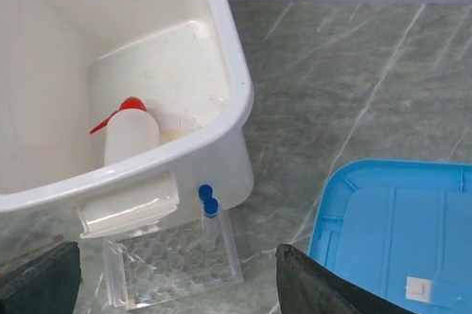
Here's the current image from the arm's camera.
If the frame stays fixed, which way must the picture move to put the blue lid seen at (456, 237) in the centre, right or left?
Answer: left
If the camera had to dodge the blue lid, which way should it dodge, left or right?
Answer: left
